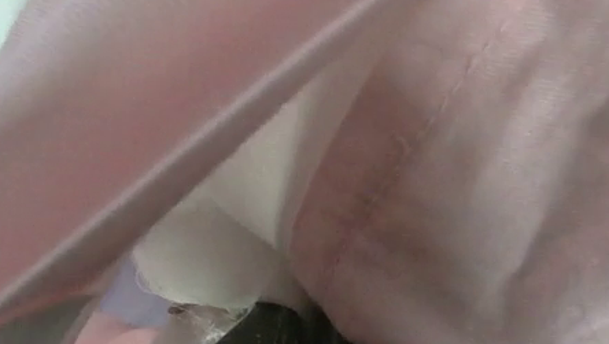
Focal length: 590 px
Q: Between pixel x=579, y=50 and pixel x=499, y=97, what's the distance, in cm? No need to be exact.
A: 3cm
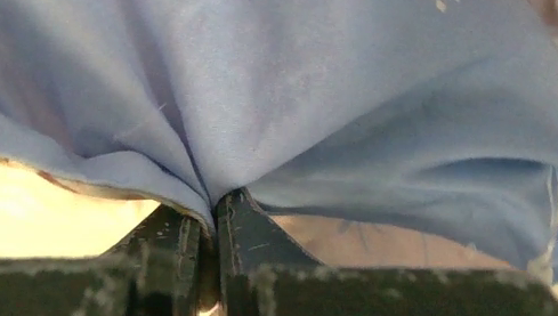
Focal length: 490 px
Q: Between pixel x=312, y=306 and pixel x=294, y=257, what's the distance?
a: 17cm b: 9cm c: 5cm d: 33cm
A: c: 5cm
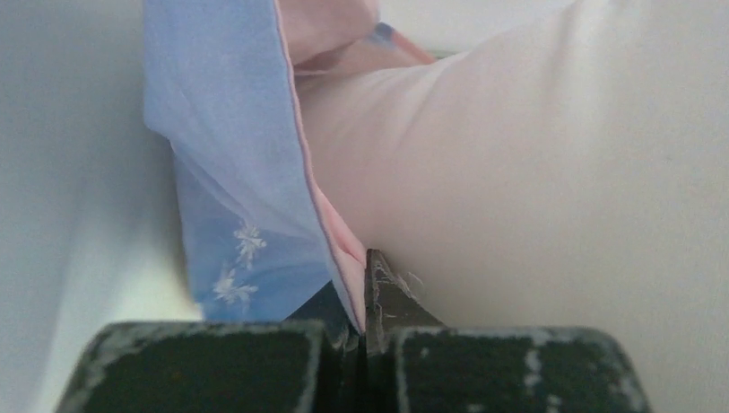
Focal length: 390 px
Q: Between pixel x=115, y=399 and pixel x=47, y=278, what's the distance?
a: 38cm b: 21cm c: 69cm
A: b: 21cm
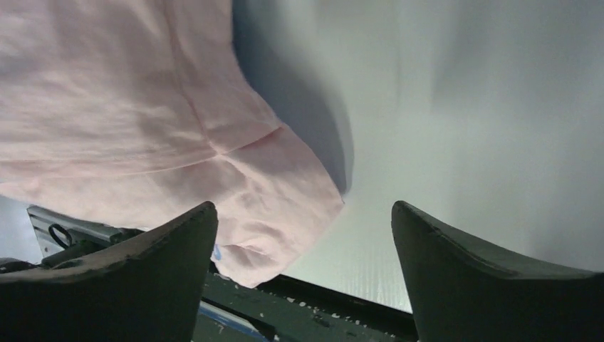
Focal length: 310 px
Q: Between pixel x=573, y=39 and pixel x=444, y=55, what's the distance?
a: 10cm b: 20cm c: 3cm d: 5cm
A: d: 5cm
